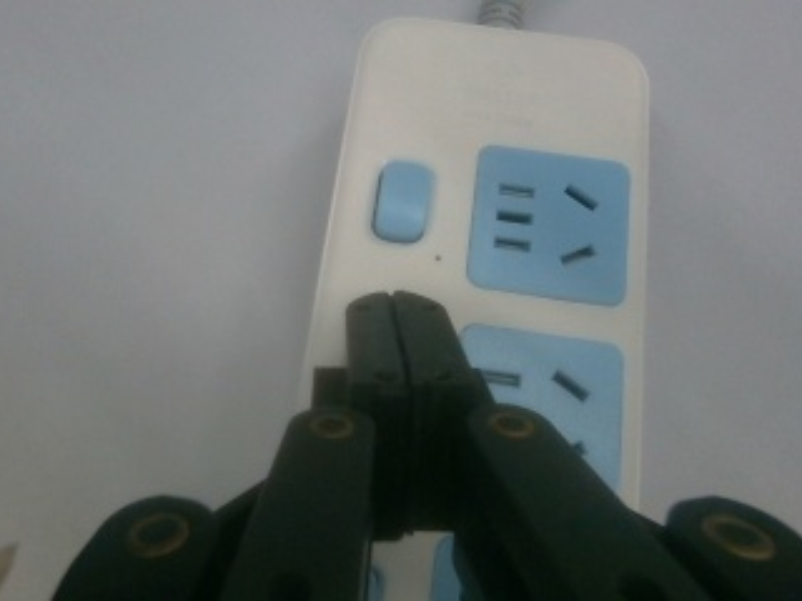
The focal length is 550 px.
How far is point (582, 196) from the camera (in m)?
0.122
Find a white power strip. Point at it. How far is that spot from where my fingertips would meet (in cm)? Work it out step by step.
Where the fingertips would meet: pixel (385, 332), depth ~ 11.2 cm
White power strip: pixel (489, 219), depth ~ 12.1 cm
Ahead = object depth - fingertip depth = 12.1 - 11.2 = 0.9 cm
Right of the fingertips ~ 2.4 cm
Down from the fingertips ~ -2.5 cm
Distance = sqrt(ahead**2 + right**2 + down**2) = sqrt(0.9**2 + 2.4**2 + (-2.5)**2) = 3.6 cm
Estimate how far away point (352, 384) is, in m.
0.076
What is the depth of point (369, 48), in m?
0.134
